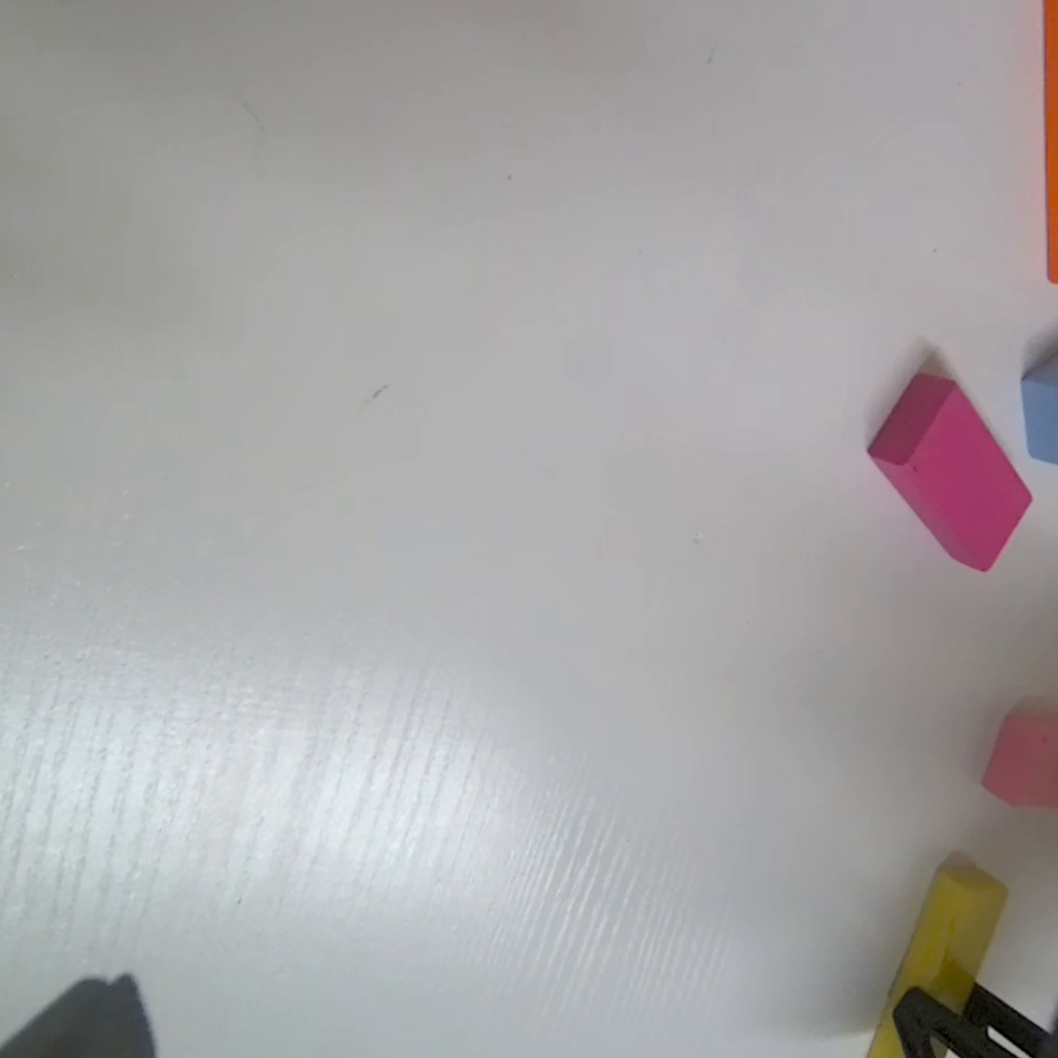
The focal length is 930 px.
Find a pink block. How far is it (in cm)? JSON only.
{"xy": [940, 455], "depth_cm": 27.2}
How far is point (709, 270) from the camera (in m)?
0.23
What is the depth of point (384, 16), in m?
0.18
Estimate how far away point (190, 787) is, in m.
0.20
